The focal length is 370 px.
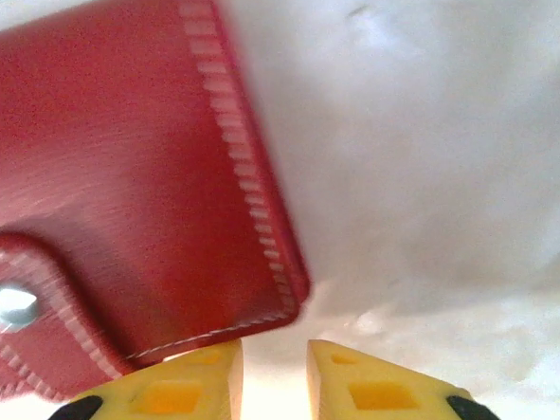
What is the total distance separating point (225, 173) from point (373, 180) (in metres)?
0.04

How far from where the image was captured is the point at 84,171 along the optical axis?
7.6 centimetres

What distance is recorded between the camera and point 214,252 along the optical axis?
8.2 cm

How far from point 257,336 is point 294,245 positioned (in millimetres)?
29

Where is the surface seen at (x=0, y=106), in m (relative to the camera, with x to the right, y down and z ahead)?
(-0.055, -0.020, 0.072)

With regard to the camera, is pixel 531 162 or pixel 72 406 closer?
pixel 72 406

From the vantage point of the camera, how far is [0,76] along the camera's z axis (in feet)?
0.23

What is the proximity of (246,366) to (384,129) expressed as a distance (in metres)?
0.07

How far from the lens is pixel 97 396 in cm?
6.3

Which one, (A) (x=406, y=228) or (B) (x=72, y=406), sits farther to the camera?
(A) (x=406, y=228)

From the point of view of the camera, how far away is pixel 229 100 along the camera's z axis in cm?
7.5

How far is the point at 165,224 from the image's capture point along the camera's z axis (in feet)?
0.26

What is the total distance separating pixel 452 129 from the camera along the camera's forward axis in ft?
0.29

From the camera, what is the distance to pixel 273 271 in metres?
0.08

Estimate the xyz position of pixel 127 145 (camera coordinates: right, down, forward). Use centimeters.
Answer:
(-3.1, -1.3, 7.5)

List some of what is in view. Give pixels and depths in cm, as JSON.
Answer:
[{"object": "closed red wallet", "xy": [113, 175], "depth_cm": 7.6}]

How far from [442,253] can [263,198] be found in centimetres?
5.0
